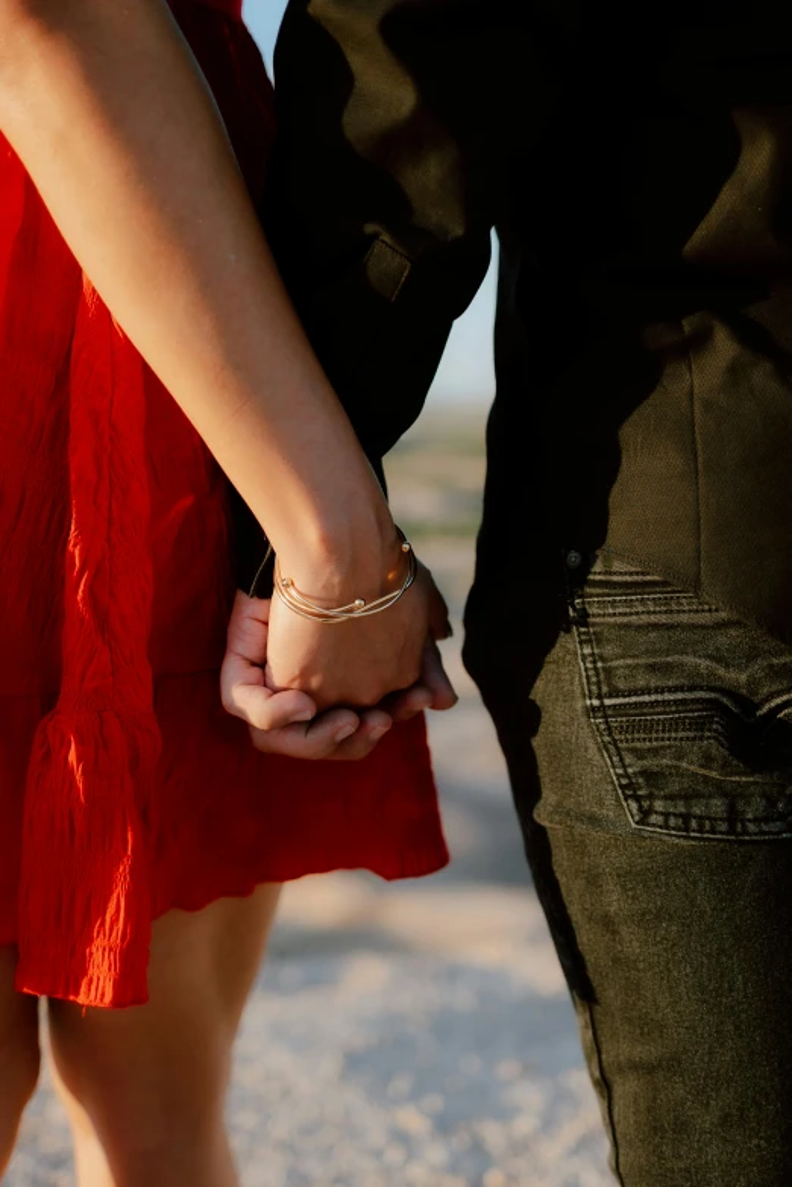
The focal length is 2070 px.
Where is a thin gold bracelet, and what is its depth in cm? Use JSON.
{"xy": [351, 607], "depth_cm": 93.5}
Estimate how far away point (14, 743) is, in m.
0.989
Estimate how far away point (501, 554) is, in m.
0.976
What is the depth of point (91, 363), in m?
0.969
